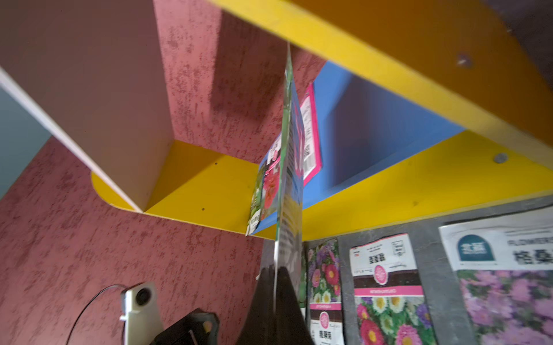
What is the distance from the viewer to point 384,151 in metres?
0.145

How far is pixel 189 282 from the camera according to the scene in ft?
2.493

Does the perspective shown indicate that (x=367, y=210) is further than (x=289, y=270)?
Yes

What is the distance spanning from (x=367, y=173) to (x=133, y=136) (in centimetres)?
33.4

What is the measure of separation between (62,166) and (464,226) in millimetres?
1165

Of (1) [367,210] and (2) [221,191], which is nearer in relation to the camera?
(1) [367,210]

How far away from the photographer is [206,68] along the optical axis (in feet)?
1.634

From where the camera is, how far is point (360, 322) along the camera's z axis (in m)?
0.289

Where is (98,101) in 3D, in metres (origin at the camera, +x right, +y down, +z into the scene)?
(-0.186, -0.066, 0.206)

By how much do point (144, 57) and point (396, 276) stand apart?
448 mm

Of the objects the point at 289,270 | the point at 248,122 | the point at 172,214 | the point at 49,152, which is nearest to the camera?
the point at 289,270

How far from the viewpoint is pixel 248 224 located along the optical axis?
521 mm

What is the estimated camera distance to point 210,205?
0.516 metres

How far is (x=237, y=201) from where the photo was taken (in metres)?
0.546

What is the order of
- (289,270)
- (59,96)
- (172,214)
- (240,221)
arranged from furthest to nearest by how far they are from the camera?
1. (240,221)
2. (172,214)
3. (59,96)
4. (289,270)

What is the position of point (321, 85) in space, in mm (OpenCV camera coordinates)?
(74, -117, 292)

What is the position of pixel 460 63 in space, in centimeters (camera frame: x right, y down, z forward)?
(10.4, -5.4, 10.7)

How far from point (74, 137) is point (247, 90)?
416mm

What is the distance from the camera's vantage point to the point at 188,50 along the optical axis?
18.11 inches

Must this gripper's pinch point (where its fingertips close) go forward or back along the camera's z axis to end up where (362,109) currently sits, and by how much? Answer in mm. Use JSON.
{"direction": "forward", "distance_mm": 90}

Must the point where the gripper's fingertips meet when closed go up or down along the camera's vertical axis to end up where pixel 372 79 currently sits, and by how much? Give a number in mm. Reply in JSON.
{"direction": "up", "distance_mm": 90}

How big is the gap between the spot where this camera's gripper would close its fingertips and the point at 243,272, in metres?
0.843

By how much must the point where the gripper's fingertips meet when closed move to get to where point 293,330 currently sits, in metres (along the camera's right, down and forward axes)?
(0.006, -0.003, -0.034)

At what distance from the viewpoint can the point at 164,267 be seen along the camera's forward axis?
0.750 m

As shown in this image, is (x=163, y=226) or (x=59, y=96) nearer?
(x=59, y=96)

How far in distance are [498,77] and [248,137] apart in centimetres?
65.4

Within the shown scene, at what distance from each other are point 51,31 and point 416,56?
0.237 m
